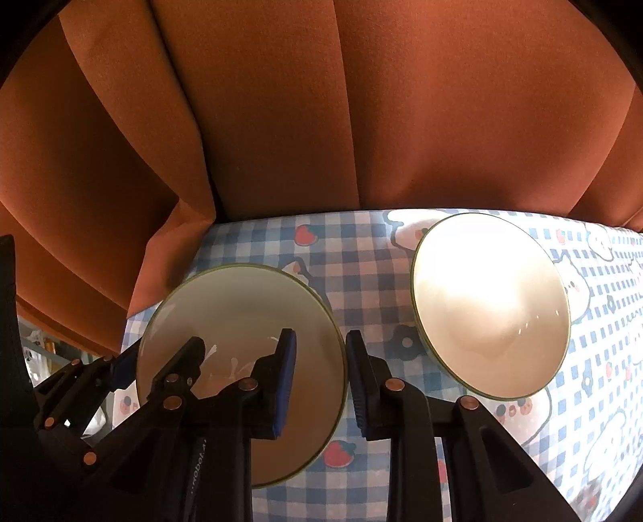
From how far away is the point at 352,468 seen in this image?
134 mm

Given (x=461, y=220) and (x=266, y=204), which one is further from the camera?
(x=266, y=204)

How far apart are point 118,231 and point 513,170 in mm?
444

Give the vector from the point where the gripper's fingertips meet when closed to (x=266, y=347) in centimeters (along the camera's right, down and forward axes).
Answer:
(-3.4, 0.8, 1.6)

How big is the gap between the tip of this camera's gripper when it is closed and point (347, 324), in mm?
64

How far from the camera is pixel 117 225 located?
214 mm

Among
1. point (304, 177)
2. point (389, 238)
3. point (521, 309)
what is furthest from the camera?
point (389, 238)

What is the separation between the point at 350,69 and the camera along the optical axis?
0.375 feet

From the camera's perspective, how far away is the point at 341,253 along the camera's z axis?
22.1 centimetres

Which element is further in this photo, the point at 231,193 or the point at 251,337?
the point at 231,193

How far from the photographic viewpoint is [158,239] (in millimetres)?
191

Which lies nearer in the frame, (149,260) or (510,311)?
(510,311)

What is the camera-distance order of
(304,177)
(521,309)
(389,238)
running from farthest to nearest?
(389,238), (304,177), (521,309)

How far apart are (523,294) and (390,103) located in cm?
17.1

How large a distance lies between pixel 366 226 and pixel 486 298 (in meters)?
0.129

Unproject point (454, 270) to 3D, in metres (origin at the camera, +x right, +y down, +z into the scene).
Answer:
(0.092, -0.003, 0.152)

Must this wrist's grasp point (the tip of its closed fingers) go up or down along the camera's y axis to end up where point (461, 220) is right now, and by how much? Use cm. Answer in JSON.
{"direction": "up", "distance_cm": 7.3}

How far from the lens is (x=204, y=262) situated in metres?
0.231

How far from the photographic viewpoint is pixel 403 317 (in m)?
0.187

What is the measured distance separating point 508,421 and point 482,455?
159 millimetres

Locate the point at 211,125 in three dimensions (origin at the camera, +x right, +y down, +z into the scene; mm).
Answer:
(-70, -97, 128)

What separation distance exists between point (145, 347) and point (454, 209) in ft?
0.999

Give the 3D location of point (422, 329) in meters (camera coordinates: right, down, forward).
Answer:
(0.051, 0.027, 0.113)

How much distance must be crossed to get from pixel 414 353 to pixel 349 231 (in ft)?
0.413

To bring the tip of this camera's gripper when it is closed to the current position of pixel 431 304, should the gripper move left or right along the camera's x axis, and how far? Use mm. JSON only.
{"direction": "right", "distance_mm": 64}

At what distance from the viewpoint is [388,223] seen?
232 millimetres

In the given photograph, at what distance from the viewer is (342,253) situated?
0.222 meters
